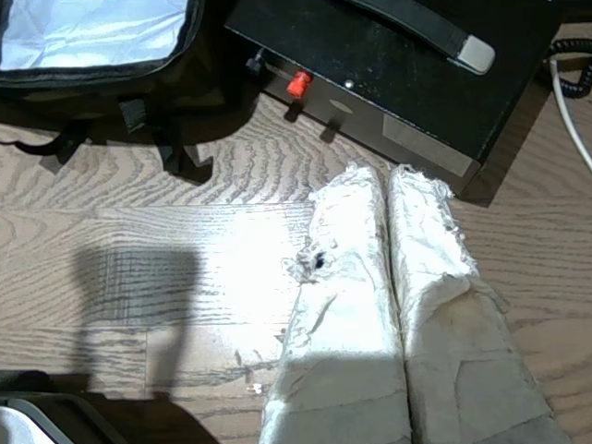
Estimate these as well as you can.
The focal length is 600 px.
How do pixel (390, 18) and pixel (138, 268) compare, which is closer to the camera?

The nearer one is pixel (390, 18).

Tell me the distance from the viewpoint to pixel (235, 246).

Pixel (235, 246) sits about 26.1 inches away.

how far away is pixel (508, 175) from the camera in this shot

25.5 inches, roughly.

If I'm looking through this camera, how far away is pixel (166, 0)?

The depth is 28.4 inches.

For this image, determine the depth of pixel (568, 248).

It's roughly 24.7 inches from the lens.

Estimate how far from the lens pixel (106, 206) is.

Its depth is about 27.0 inches.

